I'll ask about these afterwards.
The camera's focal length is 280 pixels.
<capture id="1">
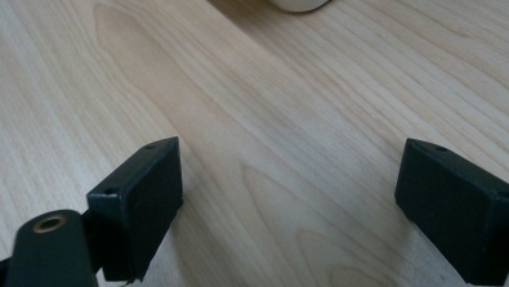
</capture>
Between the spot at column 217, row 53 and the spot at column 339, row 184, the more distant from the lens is the spot at column 217, row 53.
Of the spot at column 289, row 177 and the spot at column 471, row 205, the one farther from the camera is the spot at column 289, row 177.
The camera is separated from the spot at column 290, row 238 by 94 mm.
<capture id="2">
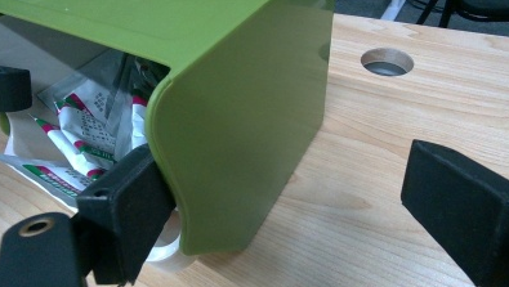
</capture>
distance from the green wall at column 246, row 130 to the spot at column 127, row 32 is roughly 56 mm
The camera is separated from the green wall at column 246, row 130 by 118 mm.
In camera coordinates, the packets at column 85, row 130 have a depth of 164 mm.
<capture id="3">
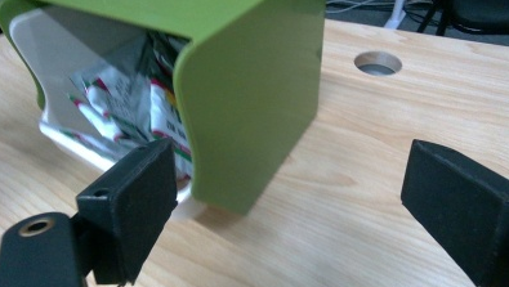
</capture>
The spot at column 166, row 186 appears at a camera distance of 83 mm.
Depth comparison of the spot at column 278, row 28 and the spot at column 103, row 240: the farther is the spot at column 278, row 28.
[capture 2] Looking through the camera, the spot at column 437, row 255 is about 155 mm away.
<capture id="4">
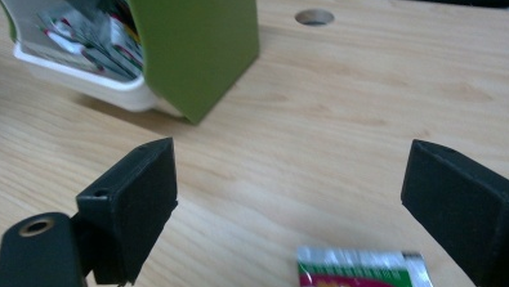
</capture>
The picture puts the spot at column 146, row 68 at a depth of 168 mm.
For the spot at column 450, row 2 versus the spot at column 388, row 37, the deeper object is the spot at column 450, row 2.
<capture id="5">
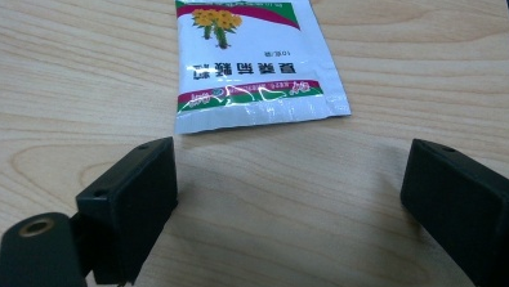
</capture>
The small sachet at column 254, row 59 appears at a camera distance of 122 mm.
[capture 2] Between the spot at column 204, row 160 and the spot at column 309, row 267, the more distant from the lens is the spot at column 309, row 267.
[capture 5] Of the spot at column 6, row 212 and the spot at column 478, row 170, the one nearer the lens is the spot at column 478, row 170.
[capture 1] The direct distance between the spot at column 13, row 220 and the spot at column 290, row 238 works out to 97 mm.
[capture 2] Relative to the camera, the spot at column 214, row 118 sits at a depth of 94 mm.
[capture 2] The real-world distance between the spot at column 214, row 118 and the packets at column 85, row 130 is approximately 109 mm.
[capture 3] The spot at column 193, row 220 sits 195 mm from the camera.
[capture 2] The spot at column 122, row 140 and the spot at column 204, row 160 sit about 97 mm from each other.
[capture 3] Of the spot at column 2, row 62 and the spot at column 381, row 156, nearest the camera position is the spot at column 381, row 156.
